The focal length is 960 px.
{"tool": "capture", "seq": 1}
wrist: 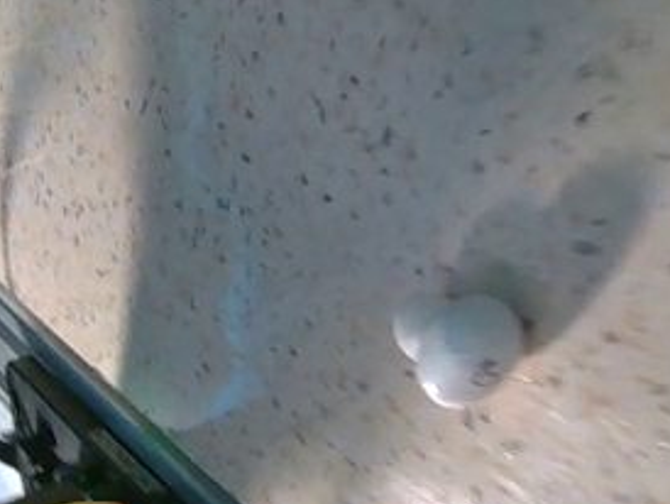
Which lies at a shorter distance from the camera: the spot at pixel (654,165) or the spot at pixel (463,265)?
The spot at pixel (654,165)
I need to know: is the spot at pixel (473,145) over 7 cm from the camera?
Yep
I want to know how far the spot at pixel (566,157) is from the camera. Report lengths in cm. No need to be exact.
14 cm
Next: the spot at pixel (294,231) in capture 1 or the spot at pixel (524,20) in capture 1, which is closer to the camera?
The spot at pixel (524,20) in capture 1
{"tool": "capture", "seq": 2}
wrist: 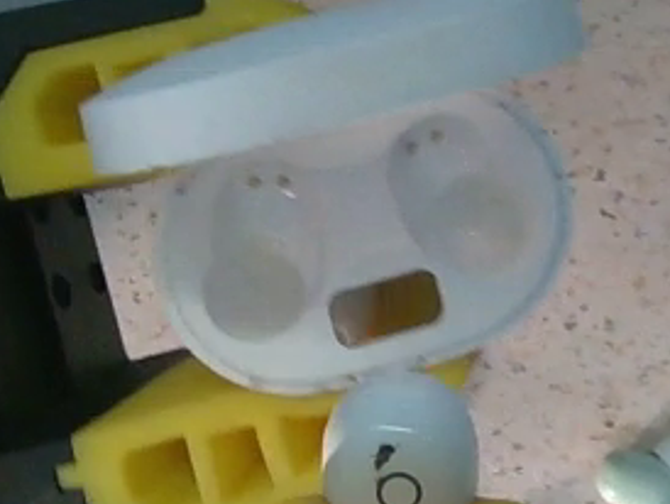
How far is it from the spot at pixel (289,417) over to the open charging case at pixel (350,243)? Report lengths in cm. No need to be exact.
3 cm
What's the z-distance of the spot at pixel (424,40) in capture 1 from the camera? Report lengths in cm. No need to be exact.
16 cm
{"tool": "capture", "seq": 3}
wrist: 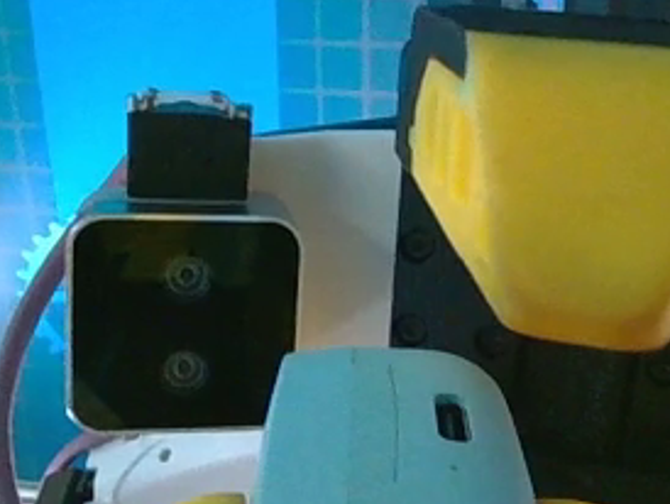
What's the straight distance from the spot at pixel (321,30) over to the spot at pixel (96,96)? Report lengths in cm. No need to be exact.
19 cm
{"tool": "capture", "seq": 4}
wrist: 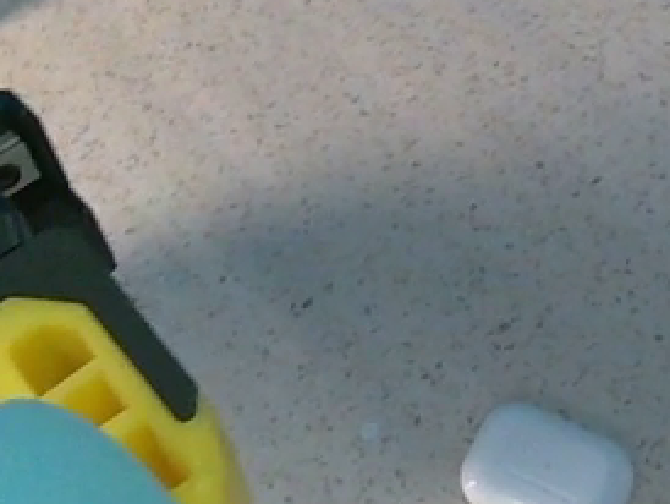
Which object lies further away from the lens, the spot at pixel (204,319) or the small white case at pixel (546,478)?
The spot at pixel (204,319)
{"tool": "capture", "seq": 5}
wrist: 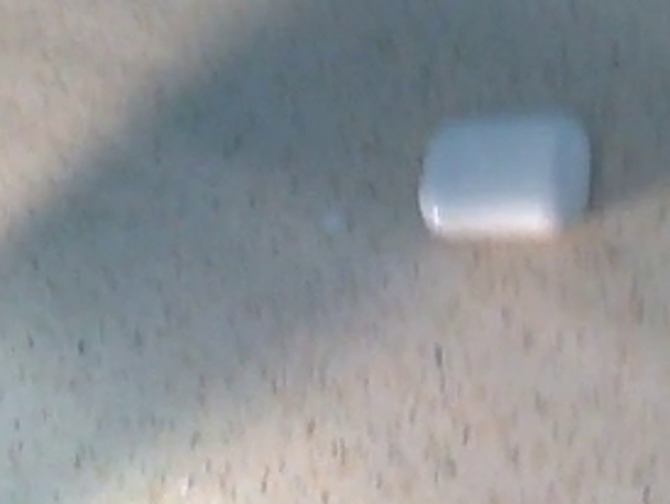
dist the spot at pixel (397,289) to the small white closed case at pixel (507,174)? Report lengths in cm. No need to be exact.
6 cm
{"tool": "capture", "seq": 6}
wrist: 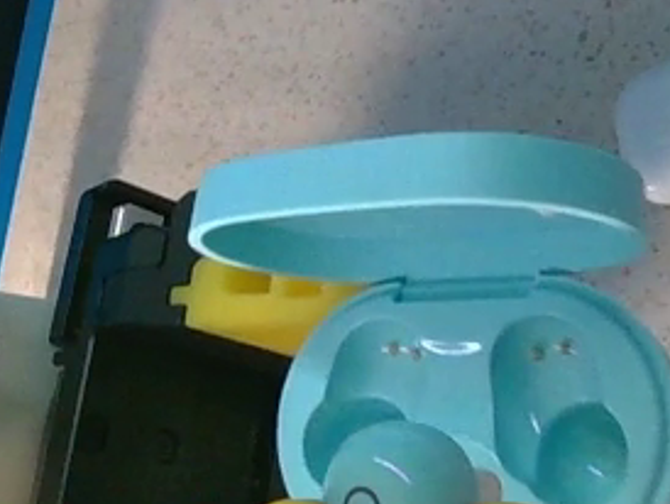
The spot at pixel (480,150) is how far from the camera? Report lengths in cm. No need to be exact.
10 cm
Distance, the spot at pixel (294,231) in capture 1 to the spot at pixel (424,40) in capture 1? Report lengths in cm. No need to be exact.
6 cm
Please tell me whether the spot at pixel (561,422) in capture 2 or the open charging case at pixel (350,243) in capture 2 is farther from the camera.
The spot at pixel (561,422) in capture 2
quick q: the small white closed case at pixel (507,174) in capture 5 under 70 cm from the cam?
Yep
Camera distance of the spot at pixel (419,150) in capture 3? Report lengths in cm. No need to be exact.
13 cm
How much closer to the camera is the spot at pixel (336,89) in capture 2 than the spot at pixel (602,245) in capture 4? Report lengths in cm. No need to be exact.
32 cm
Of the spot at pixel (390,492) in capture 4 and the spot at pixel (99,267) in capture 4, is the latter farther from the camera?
Nope
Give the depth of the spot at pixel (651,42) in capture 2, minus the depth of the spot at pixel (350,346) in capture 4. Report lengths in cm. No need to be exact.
-17 cm
